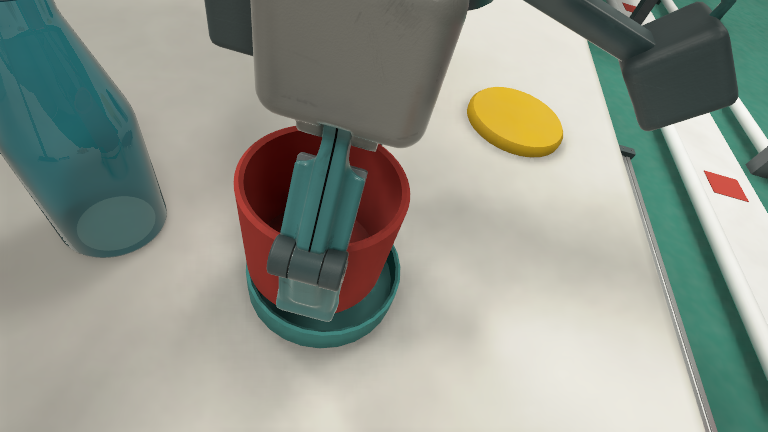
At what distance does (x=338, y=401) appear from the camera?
0.692 feet

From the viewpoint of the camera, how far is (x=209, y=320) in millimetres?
223

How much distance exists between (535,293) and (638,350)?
0.239ft

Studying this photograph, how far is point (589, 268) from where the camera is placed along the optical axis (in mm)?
302

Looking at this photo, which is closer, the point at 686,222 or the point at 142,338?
the point at 142,338

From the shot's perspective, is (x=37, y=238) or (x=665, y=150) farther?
(x=665, y=150)

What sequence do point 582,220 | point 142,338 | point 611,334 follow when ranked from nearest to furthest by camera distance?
point 142,338
point 611,334
point 582,220

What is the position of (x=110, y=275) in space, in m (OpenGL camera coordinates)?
(-0.153, -0.033, -0.228)

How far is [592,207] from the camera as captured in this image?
346mm

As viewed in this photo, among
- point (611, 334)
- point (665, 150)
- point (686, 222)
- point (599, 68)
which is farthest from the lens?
point (599, 68)

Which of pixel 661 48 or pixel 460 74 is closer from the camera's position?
pixel 661 48

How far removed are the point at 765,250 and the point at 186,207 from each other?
2.079 metres

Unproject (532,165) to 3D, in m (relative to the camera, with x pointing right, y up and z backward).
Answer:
(0.133, 0.045, -0.365)

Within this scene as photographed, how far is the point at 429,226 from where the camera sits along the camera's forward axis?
0.973 ft

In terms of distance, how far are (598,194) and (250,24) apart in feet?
1.087

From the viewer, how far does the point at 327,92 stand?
0.358 feet

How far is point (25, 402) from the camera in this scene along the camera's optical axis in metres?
0.184

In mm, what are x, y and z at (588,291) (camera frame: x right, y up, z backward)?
(145, -53, -288)

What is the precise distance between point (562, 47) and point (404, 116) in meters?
0.515

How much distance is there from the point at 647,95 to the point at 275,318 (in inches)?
7.29

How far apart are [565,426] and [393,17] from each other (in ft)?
0.762

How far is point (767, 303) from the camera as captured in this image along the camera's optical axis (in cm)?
140.3

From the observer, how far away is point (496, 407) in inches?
8.86
